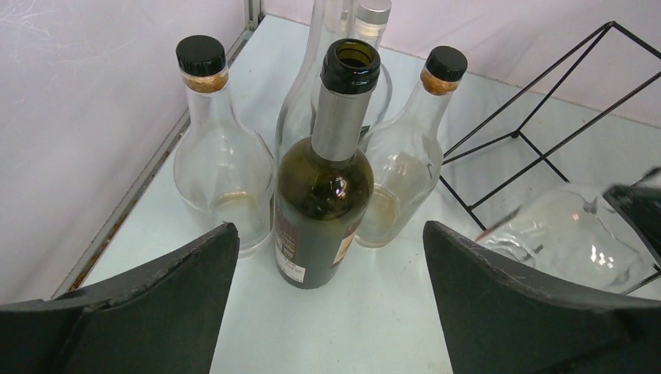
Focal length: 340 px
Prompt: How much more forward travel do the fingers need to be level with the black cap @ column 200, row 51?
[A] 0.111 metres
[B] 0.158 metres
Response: [A]

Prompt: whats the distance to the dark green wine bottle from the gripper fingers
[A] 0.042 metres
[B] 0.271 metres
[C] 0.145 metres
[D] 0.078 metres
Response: [D]

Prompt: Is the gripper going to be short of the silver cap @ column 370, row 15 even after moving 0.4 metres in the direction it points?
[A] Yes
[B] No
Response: [B]

